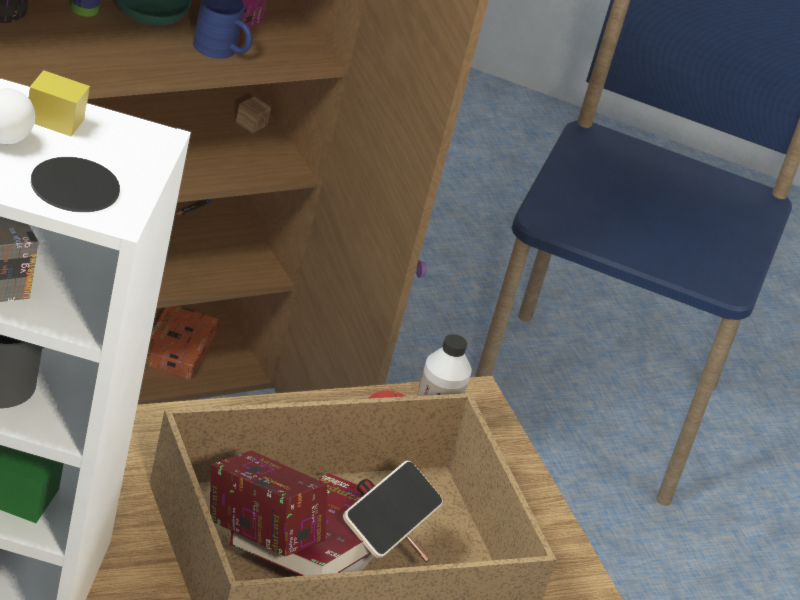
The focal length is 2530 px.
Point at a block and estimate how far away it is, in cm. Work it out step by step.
Pixel: (58, 103)
Edges: (29, 94), (84, 113)
Size in the image = sqrt((84 - 29)^2 + (113 - 94)^2) = 58 px
Physical size: about 5.9 cm
Depth = focal length * physical size / size in the image = 2530 * 5.9 / 58 = 257.4 cm
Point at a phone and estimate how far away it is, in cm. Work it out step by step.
Pixel: (393, 509)
Edges: (375, 487), (411, 531)
Size in the image = sqrt((411 - 375)^2 + (531 - 487)^2) = 57 px
Physical size: about 6.8 cm
Depth = focal length * physical size / size in the image = 2530 * 6.8 / 57 = 301.8 cm
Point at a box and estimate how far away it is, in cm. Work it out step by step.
Pixel: (268, 502)
Edges: (210, 477), (325, 529)
Size in the image = sqrt((325 - 210)^2 + (529 - 477)^2) = 126 px
Physical size: about 15.0 cm
Depth = focal length * physical size / size in the image = 2530 * 15.0 / 126 = 301.2 cm
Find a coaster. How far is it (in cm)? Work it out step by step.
Pixel: (75, 184)
Edges: (31, 175), (119, 193)
Size in the image = sqrt((119 - 31)^2 + (193 - 175)^2) = 90 px
Physical size: about 8.9 cm
Depth = focal length * physical size / size in the image = 2530 * 8.9 / 90 = 250.2 cm
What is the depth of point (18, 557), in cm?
292.3
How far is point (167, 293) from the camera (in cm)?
435.5
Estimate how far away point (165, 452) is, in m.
3.025
